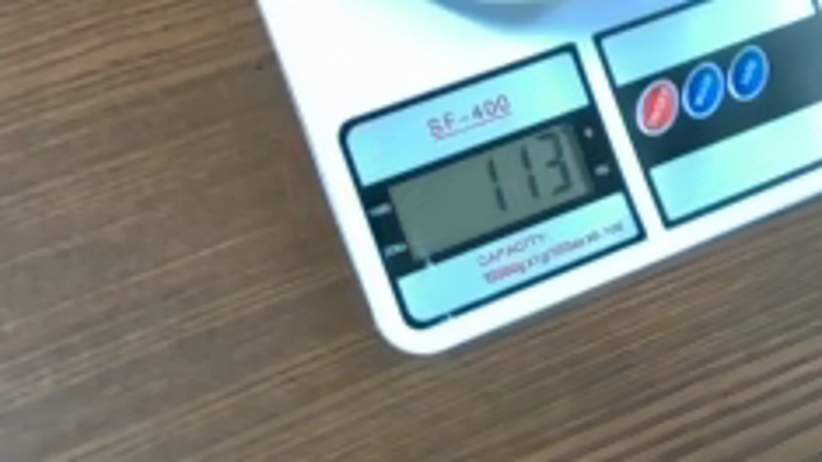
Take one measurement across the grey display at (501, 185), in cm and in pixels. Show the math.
Physical span ≈ 4.9 cm
Endpoints: (403, 224), (579, 155)
Span in pixels = √((579 - 403)² + (224 - 155)²) = 189 px
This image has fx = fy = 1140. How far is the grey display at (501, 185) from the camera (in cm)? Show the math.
Depth = focal length · physical span / span in pixels = 1140 · 4.9 / 189 = 29.6 cm
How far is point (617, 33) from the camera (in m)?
0.307
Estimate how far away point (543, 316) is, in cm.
30.6
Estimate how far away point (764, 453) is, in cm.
30.8
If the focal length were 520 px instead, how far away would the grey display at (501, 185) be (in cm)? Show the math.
Depth = focal length · physical span / span in pixels = 520 · 4.9 / 189 = 13.5 cm
